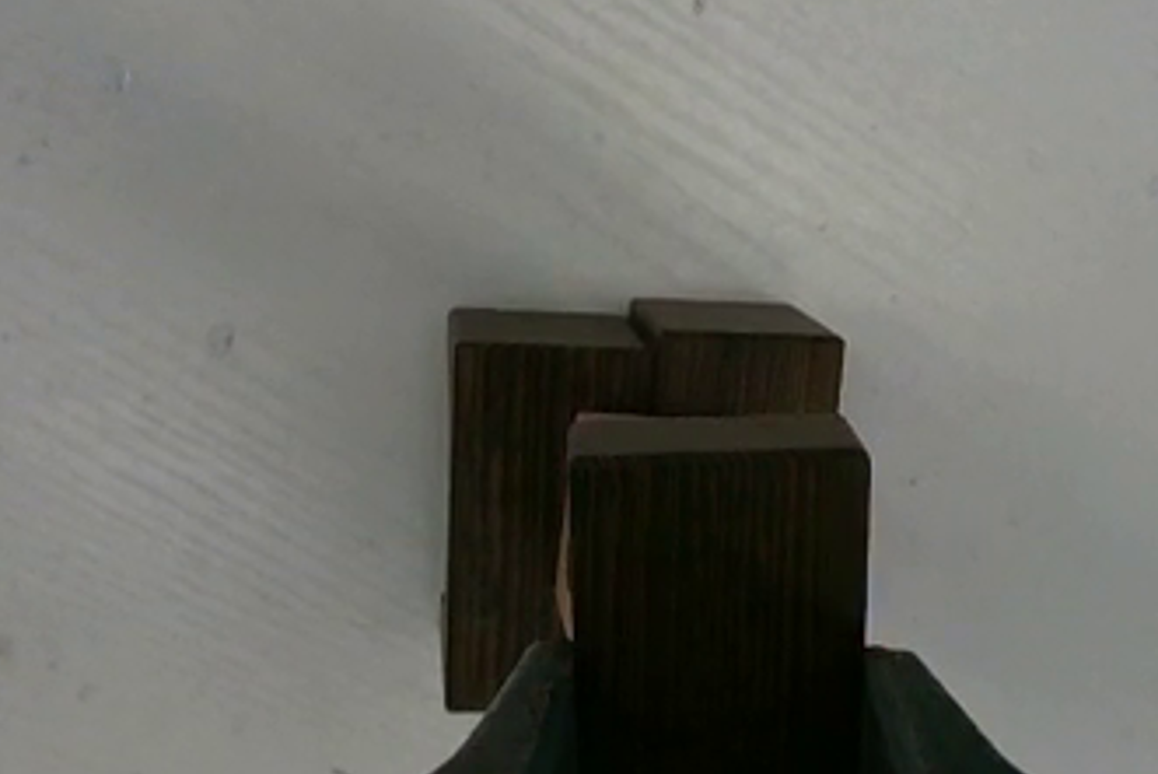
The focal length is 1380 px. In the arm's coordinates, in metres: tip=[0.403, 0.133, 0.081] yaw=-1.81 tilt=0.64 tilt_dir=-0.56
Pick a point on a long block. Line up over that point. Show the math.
Long block: at (722, 663)
Spot straight below the gripper: (735, 642)
Error right in the picture ≈ -0.006 m
Error up in the picture ≈ 0.006 m
Picture right, in the arm's axes = (cos(yaw), sin(yaw)) = (cos(-1.81), sin(-1.81)) = (-0.237, -0.972)
Picture up, in the arm's axes = (-sin(yaw), cos(yaw)) = (0.972, -0.237)
Move = error right · picture right + error up · picture up = -0.006 · (-0.237, -0.972) + 0.006 · (0.972, -0.237) = (0.007, 0.004) m
Goal = tip + move = (0.403, 0.133) + (0.007, 0.004) = (0.410, 0.137) m
Distance to move = √(0.007² + 0.004²) = 0.008 m
Lined up before moving (within 0.02 m)? 0.008 < 0.02, so yes
